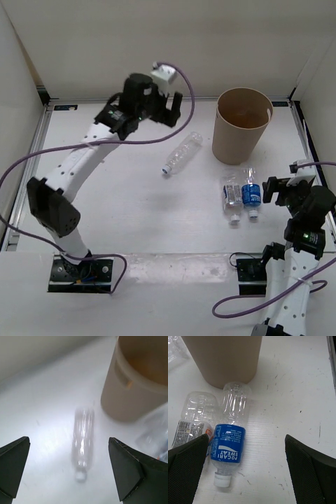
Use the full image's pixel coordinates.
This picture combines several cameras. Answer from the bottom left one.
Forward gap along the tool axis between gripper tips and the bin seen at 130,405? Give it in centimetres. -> Roughly 18.0 cm.
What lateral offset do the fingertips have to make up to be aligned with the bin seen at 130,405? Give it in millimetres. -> Maybe 147 mm to the right.
